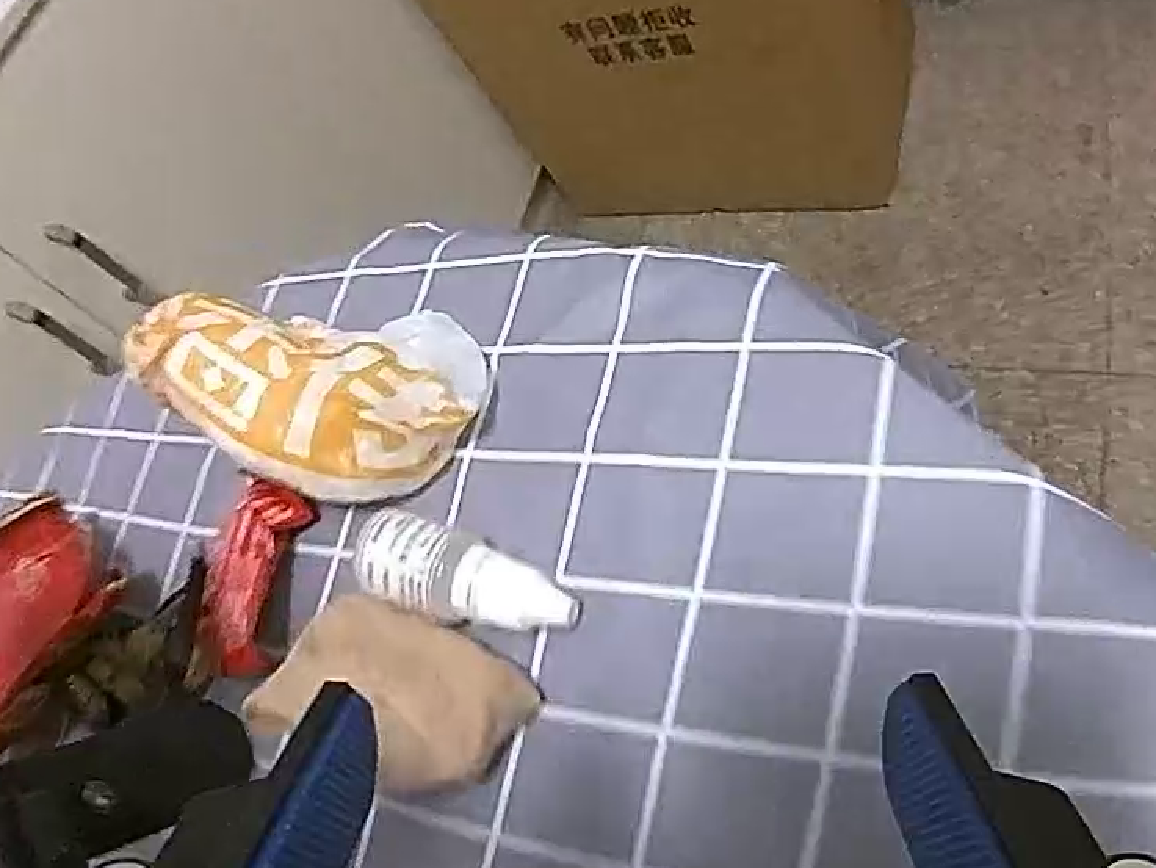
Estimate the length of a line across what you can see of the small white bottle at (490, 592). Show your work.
Real size ≈ 5.8 cm
Edges: (363, 540), (571, 626)
Apparent size = √((571 − 363)² + (626 − 540)²) = 225 px
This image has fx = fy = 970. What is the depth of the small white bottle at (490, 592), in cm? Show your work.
Distance = focal length × real size / apparent size = 970 × 5.8 / 225 = 25.0 cm
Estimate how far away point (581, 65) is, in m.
1.020
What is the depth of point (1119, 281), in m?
0.953
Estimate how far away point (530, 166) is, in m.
1.242
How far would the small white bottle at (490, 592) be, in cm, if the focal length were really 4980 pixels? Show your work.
Distance = focal length × real size / apparent size = 4980 × 5.8 / 225 = 128.4 cm
